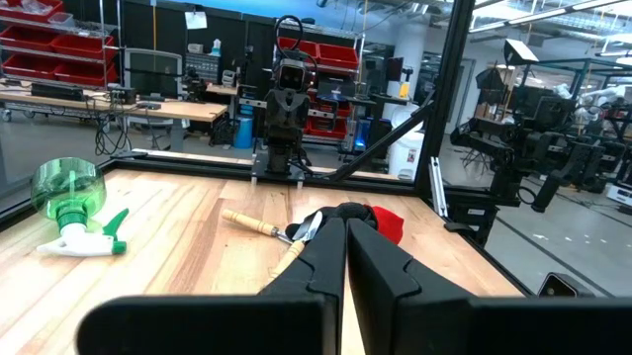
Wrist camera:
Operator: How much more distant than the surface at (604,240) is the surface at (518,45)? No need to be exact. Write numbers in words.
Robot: One hundred seventy-two centimetres
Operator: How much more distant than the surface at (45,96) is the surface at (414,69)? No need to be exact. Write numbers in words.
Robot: Two hundred eighty-five centimetres
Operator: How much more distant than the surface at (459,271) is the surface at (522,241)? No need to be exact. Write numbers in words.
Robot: Two hundred thirty-three centimetres
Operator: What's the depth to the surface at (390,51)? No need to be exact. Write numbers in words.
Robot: Four hundred ninety-six centimetres
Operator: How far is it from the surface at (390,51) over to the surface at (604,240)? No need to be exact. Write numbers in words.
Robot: Three hundred sixty centimetres
